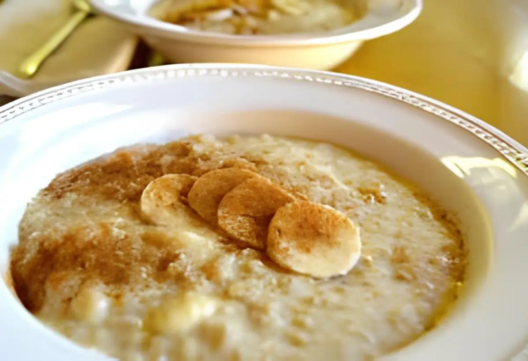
Relative to the camera, the banana slice at (313, 240) sits at a depth of 27 cm.
Relative to the camera, the spot at (274, 203) sits at a depth of 28 cm.
Comparing the metal spoon handle with the spot at (71, 270), the object at greater depth is the metal spoon handle.
Looking through the camera, the spot at (125, 281) is about 26 cm away.
The banana slice at (313, 240) and the metal spoon handle at (50, 45) sit about 24 cm from each other.
The direct distance between the spot at (274, 203) and the spot at (459, 41) works out to 20 cm.
The segment joining the spot at (125, 281) and the spot at (71, 270) has a length of 2 cm.
The spot at (459, 41) is at a depth of 43 cm.
